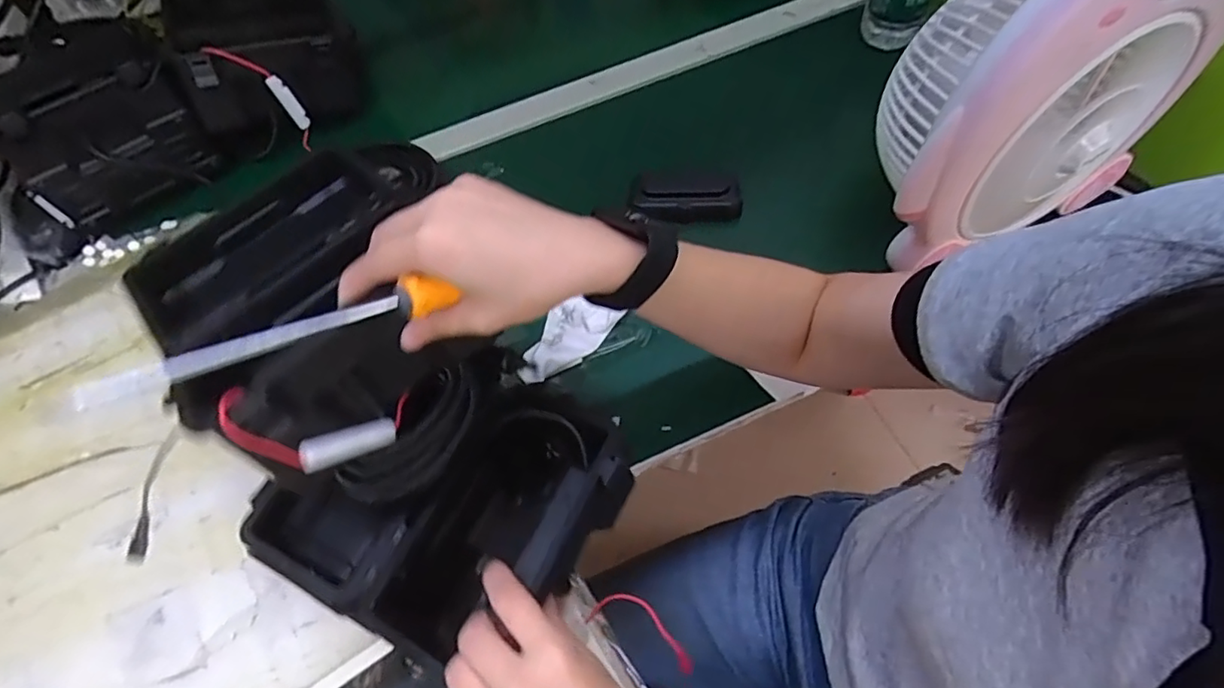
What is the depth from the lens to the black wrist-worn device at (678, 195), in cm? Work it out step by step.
Edge pixels: (628, 198), (741, 198)
Actual size parallel to the image plane ≈ 10.9 cm
Size in the image = 741 - 628 = 113 px
Focal length ≈ 600 px
Depth = focal length * actual size / size in the image = 600 * 10.9 / 113 = 57.9 cm
